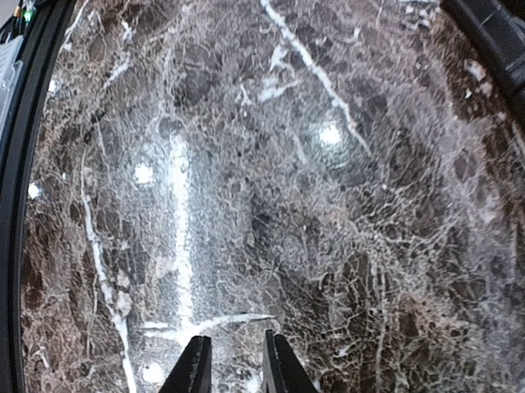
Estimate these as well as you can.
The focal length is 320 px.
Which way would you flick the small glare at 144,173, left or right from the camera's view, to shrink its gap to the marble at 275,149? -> right
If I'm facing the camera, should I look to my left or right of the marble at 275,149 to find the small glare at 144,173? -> right
